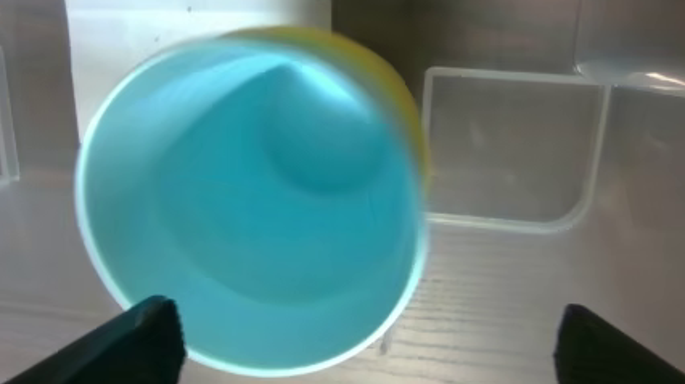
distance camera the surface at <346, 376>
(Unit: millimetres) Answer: about 281 mm
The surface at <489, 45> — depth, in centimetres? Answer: about 21.3 cm
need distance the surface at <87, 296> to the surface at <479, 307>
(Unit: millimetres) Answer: about 206 mm
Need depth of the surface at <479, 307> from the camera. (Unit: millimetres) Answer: about 255 mm
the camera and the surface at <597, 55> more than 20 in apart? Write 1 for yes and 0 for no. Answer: 0
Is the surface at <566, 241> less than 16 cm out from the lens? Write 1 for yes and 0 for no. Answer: 0
